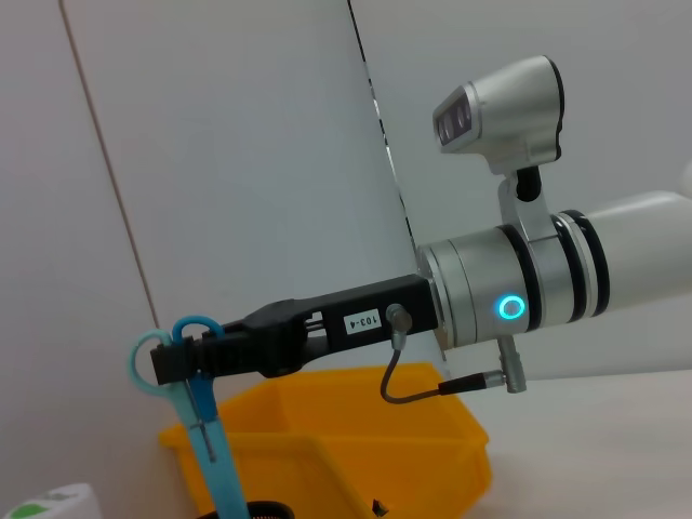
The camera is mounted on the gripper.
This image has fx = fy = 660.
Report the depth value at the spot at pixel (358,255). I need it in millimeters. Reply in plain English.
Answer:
The distance from the camera to the spot at pixel (358,255) is 780mm.
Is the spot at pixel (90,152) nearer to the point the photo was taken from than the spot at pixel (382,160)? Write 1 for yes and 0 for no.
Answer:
1
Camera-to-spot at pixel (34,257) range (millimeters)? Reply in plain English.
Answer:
In camera coordinates, the spot at pixel (34,257) has a depth of 491mm.
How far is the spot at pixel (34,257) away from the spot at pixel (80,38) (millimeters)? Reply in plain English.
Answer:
The spot at pixel (34,257) and the spot at pixel (80,38) are 191mm apart.
